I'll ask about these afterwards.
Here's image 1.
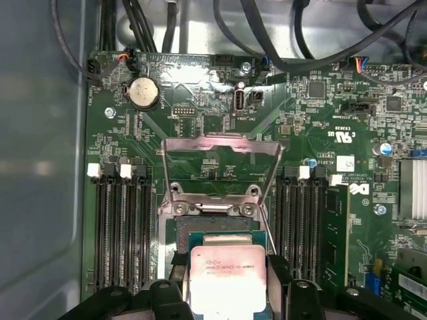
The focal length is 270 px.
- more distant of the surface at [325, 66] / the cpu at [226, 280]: the surface at [325, 66]
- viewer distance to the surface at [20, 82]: 12 cm
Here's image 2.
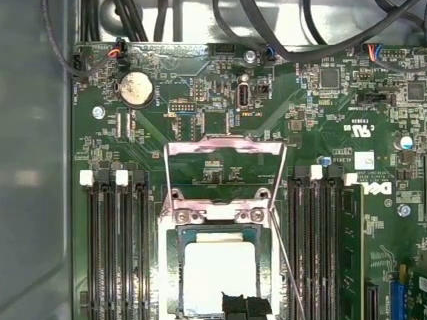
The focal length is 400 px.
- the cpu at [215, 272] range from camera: 24 cm
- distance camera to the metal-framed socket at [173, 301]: 25 cm
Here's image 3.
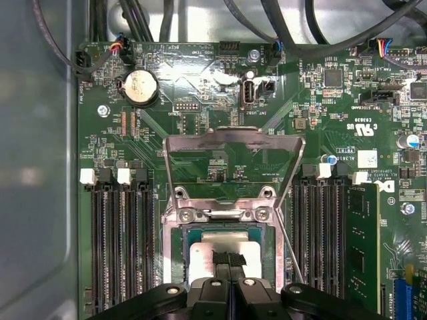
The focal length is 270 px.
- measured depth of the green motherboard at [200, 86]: 17 cm
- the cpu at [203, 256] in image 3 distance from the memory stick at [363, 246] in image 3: 9 cm
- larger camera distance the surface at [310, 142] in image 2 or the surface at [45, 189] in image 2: the surface at [310, 142] in image 2
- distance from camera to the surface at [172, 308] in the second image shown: 25 cm
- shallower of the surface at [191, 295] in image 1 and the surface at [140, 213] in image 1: the surface at [191, 295] in image 1
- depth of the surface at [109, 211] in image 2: 25 cm
